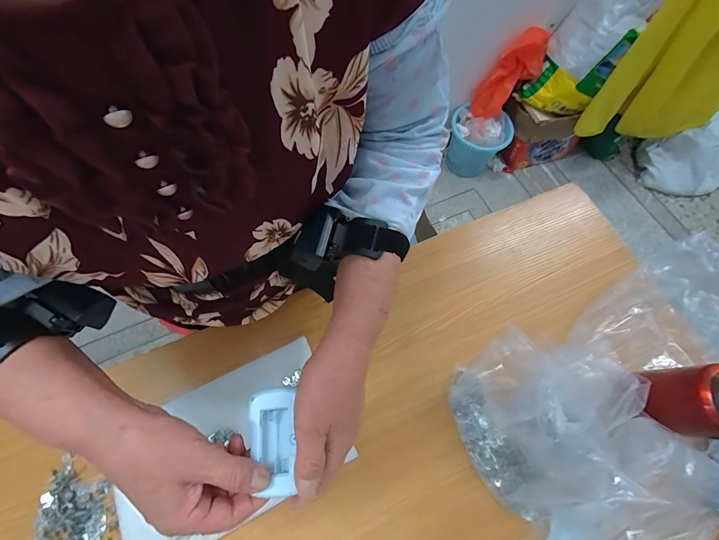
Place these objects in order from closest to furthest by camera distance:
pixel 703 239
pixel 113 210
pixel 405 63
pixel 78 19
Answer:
pixel 78 19
pixel 113 210
pixel 405 63
pixel 703 239

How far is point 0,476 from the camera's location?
603 millimetres

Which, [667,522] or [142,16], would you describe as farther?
[667,522]

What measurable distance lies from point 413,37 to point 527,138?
161.3 cm

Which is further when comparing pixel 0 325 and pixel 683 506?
pixel 683 506

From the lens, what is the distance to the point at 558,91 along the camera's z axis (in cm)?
142.0

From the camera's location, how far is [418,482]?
1.617ft

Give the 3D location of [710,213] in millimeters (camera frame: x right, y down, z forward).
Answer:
(2059, -330, 2001)

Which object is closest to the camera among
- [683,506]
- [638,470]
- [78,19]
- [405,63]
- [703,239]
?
[78,19]

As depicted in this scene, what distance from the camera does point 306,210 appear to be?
30.1cm

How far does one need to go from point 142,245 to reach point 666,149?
9.078 feet

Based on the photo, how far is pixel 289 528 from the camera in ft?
1.54

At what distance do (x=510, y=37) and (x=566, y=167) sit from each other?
0.87 metres

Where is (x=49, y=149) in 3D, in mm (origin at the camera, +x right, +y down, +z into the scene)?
(-136, -53, 150)

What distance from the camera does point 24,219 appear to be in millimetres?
188

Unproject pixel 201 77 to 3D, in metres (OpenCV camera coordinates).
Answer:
(-0.072, -0.088, 0.156)

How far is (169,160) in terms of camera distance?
0.19 m

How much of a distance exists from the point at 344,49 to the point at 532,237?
22.04 inches

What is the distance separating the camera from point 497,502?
469 millimetres

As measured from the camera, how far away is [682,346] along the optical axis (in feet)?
1.85

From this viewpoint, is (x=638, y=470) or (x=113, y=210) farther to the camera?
(x=638, y=470)

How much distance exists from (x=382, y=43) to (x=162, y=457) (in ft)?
1.11

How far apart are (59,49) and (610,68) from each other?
177.8 cm
